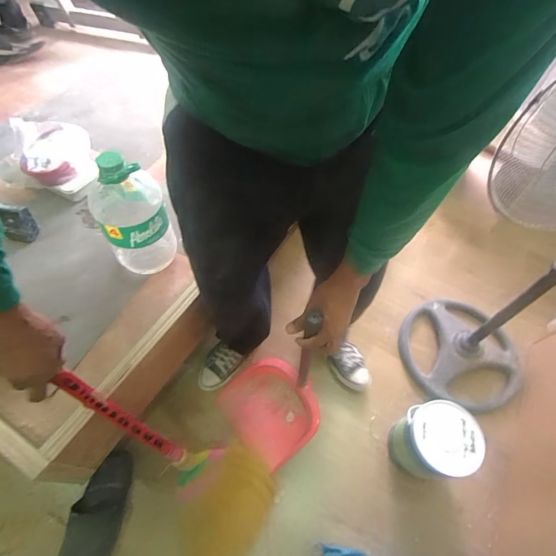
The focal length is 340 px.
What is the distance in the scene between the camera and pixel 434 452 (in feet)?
2.629

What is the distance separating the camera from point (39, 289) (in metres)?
0.808

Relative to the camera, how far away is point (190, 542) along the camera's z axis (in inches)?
33.68

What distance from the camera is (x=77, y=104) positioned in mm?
1272

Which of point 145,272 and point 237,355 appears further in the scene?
point 237,355

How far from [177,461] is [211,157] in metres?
0.674

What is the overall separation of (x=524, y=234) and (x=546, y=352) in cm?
59.4

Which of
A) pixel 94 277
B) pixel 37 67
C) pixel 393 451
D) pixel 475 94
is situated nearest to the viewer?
pixel 475 94

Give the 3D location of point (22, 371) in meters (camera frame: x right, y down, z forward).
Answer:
(-0.349, 0.129, 0.463)

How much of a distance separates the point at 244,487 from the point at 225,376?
0.309 meters

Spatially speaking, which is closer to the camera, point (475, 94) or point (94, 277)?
point (475, 94)

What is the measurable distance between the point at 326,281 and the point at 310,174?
17.3 centimetres

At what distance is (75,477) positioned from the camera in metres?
0.692

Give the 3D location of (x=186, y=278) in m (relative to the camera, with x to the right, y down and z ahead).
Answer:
(-0.232, 0.003, 0.849)

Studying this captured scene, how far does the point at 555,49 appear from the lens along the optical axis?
0.232 meters

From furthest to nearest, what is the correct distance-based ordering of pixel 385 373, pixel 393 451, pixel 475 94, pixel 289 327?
1. pixel 385 373
2. pixel 393 451
3. pixel 289 327
4. pixel 475 94

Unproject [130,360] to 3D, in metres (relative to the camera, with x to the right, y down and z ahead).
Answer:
(-0.307, 0.173, 0.702)

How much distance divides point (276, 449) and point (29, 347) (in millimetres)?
733

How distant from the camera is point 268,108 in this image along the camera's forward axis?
0.386 m

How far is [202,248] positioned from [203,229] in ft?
0.119

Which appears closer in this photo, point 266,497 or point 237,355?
point 266,497

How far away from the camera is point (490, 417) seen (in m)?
1.127

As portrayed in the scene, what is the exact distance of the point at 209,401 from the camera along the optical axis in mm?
1044
